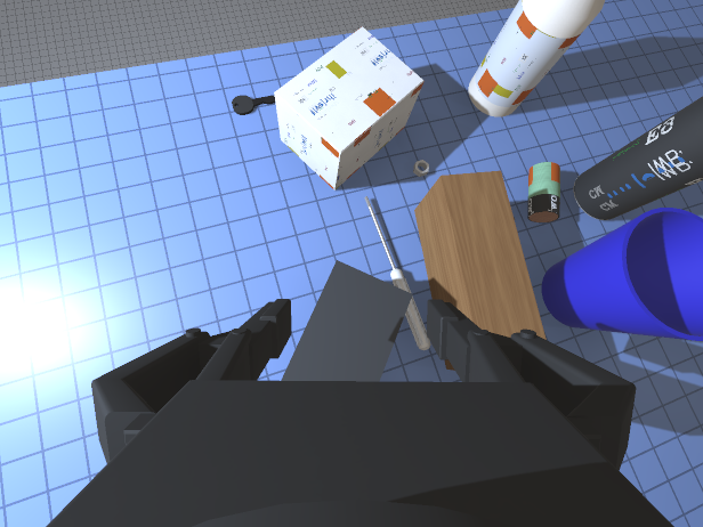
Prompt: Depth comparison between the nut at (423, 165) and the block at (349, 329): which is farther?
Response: the nut

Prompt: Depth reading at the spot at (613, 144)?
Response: 35.8 centimetres

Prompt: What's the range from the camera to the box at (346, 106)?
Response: 25.8 centimetres

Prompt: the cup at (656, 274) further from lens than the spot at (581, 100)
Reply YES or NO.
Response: NO

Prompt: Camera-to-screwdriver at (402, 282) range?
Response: 28.3 centimetres

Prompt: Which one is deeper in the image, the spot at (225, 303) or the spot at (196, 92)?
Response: the spot at (196, 92)

